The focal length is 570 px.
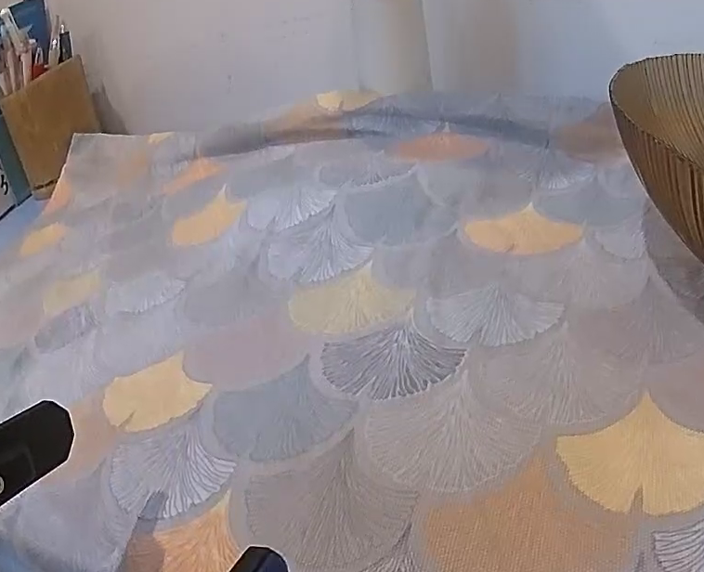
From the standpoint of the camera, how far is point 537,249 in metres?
0.256

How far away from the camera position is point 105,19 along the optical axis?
0.513m

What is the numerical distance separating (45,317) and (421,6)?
0.297m

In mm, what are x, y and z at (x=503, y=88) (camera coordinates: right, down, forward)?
(107, -155, 413)

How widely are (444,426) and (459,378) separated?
0.075 feet

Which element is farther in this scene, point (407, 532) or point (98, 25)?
point (98, 25)

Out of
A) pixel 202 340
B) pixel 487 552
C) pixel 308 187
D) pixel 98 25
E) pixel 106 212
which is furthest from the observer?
pixel 98 25

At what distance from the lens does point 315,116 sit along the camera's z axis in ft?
1.219

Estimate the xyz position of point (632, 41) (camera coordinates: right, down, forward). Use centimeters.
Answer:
(18.5, -18.6, 35.2)

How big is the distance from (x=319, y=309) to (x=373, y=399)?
6.5 centimetres

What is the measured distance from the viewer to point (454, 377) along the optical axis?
198 mm

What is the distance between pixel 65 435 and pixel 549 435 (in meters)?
0.151

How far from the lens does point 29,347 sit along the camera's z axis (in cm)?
29.2

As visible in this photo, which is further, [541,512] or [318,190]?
[318,190]

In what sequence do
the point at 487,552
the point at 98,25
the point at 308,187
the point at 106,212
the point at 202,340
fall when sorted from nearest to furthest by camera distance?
the point at 487,552 → the point at 202,340 → the point at 308,187 → the point at 106,212 → the point at 98,25

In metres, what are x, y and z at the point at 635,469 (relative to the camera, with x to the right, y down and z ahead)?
(0.082, 0.053, 0.147)

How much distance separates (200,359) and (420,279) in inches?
4.03

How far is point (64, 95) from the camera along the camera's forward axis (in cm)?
49.7

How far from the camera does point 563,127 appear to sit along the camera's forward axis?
32.5 centimetres

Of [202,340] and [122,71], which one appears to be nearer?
[202,340]

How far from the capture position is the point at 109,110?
57.8 centimetres

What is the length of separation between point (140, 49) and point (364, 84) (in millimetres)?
291

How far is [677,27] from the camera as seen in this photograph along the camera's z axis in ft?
1.087
